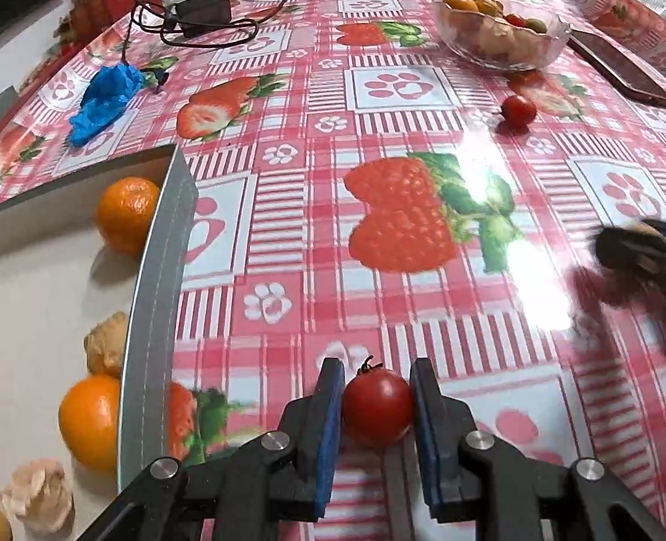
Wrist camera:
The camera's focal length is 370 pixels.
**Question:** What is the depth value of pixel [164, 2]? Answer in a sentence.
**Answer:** Relative to the camera, pixel [164, 2] sits at a depth of 84.9 in.

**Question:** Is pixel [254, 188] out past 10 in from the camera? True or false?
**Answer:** False.

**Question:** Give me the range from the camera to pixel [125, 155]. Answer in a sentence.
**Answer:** The range from the camera to pixel [125, 155] is 6.4 in.

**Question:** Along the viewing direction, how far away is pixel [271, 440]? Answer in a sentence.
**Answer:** The distance from the camera to pixel [271, 440] is 3.0 in.

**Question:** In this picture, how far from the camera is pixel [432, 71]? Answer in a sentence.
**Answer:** Pixel [432, 71] sits 9.7 in from the camera.

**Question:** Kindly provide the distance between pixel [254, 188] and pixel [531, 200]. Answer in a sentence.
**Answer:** The distance from pixel [254, 188] to pixel [531, 200] is 5.5 in.

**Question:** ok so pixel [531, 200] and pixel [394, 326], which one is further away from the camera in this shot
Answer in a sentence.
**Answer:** Of pixel [531, 200] and pixel [394, 326], the camera is farther from pixel [531, 200].

